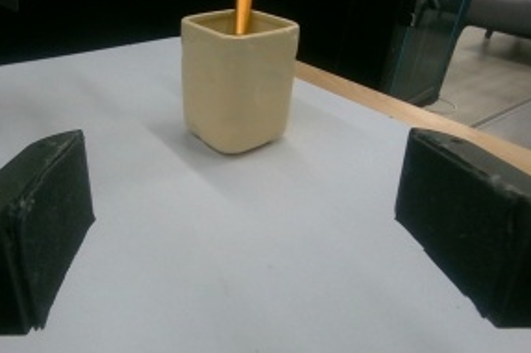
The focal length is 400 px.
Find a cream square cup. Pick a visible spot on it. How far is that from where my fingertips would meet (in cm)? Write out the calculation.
Where the fingertips would meet: pixel (247, 187), depth ~ 11.2 cm
Cream square cup: pixel (237, 67), depth ~ 31.8 cm
Ahead = object depth - fingertip depth = 31.8 - 11.2 = 20.6 cm
Right of the fingertips ~ 0.8 cm
Down from the fingertips ~ -8.3 cm
Distance = sqrt(ahead**2 + right**2 + down**2) = sqrt(20.6**2 + 0.8**2 + (-8.3)**2) = 22.2 cm
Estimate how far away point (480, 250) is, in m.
0.074
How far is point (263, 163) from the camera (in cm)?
36.4
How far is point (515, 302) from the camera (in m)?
0.070
